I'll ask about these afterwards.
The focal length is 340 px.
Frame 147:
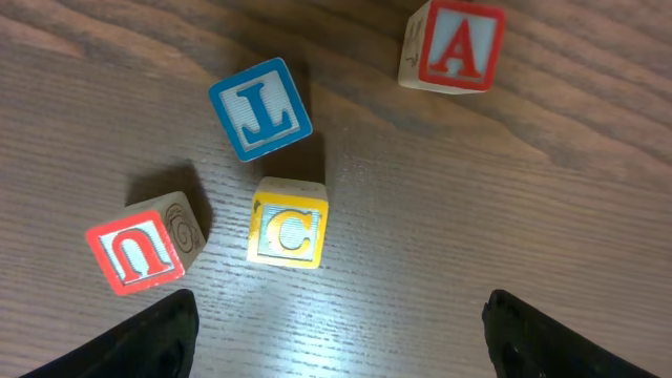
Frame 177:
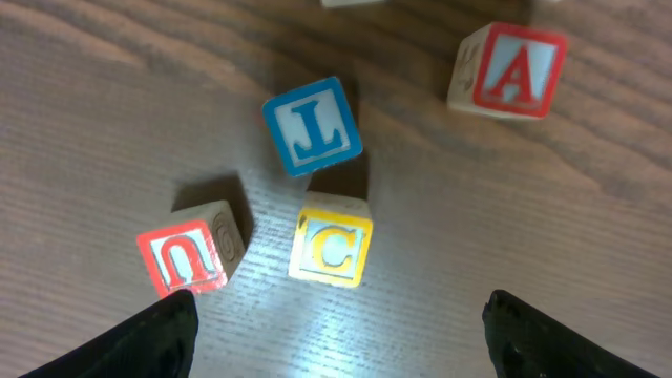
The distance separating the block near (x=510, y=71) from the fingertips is 10.3 centimetres.
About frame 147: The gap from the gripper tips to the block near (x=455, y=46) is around 10.1 centimetres.
